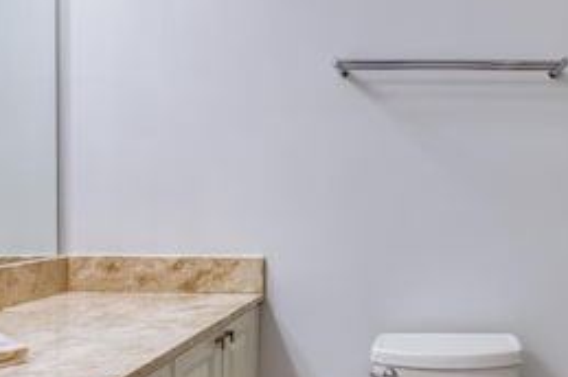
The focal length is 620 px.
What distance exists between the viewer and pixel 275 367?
1.82 meters

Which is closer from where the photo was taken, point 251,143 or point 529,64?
point 529,64

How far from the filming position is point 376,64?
1686 mm

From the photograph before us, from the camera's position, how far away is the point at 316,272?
5.88 ft

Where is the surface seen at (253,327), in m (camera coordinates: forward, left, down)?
(1.78, 0.07, 0.39)

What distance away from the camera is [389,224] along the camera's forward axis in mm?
1739

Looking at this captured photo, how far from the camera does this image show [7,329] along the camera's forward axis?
4.95ft

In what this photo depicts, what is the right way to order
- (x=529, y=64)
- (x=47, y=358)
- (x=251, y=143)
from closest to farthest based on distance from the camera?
(x=47, y=358)
(x=529, y=64)
(x=251, y=143)

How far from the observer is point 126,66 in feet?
6.41

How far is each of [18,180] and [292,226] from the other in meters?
0.73

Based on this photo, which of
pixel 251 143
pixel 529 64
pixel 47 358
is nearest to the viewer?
pixel 47 358

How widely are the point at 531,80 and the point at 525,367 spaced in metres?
0.82

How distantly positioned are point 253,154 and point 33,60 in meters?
0.64

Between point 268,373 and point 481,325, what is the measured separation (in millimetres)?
625

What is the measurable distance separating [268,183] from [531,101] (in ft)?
2.58

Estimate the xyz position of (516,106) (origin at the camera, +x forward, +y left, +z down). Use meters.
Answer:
(1.65, -0.66, -0.24)

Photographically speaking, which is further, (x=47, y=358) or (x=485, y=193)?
(x=485, y=193)

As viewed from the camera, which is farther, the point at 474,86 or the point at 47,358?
the point at 474,86

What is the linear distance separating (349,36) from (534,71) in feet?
1.75

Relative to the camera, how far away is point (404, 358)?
1.53 m

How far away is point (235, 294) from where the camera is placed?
1824mm

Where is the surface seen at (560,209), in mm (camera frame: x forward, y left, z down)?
(1619, -782, 58)

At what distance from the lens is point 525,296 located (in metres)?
1.64
